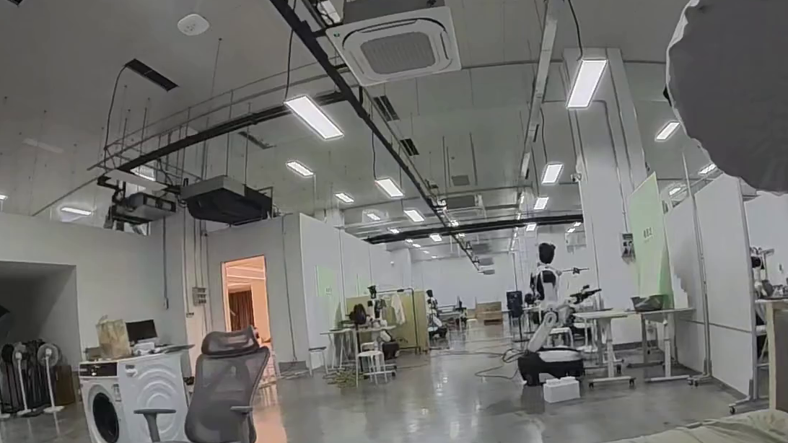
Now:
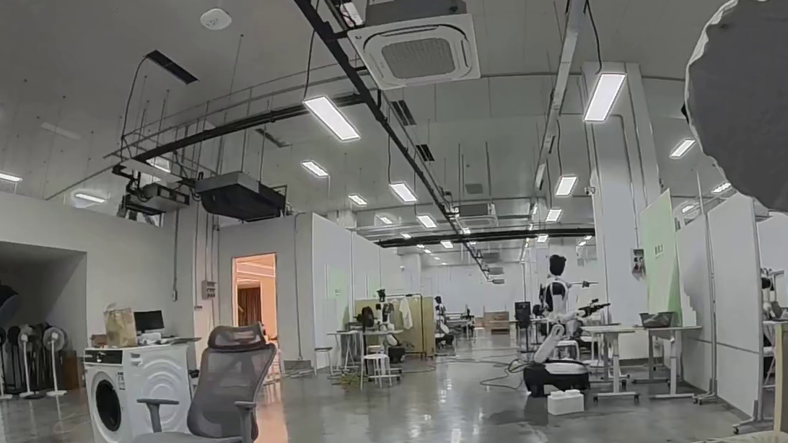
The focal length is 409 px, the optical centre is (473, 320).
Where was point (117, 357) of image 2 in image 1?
[112, 369]
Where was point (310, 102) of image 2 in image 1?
[292, 102]
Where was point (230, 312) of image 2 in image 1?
[222, 317]
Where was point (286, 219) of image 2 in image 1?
[274, 221]
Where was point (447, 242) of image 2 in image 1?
[435, 235]
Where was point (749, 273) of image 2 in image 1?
[739, 252]
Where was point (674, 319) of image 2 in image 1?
[666, 301]
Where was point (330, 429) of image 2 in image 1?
[327, 429]
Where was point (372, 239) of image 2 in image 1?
[361, 236]
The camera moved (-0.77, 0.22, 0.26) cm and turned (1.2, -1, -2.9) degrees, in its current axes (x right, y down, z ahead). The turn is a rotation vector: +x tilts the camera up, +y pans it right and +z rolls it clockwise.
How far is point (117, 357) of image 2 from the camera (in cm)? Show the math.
In image 1: (112, 369)
Lens distortion: too large to triangulate
Depth by eye ≈ 187.8 cm
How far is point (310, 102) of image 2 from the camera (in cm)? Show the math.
In image 1: (292, 102)
Lens distortion: too large to triangulate
Depth by eye ≈ 394.8 cm
